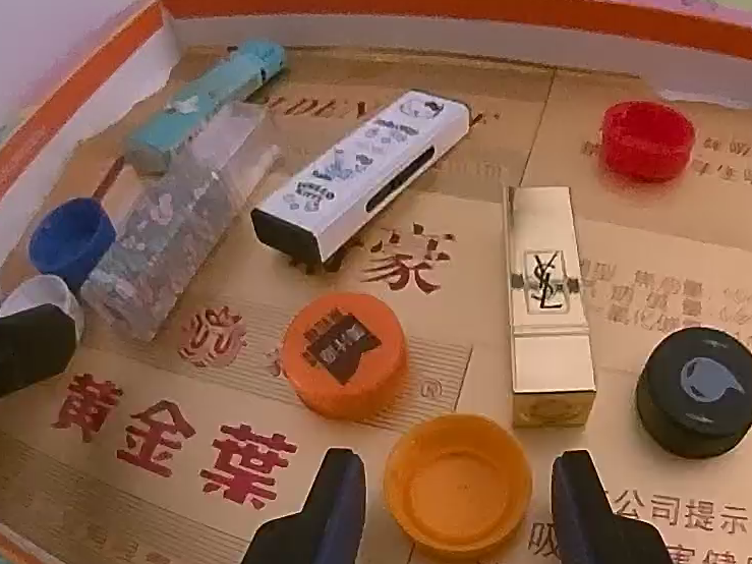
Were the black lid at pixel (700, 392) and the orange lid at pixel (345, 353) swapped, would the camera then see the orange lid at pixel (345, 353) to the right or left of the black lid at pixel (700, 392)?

Right.

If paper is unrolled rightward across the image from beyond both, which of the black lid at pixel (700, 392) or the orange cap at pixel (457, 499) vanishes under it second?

The black lid.

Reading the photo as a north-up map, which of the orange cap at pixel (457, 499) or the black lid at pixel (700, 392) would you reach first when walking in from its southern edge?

The orange cap.

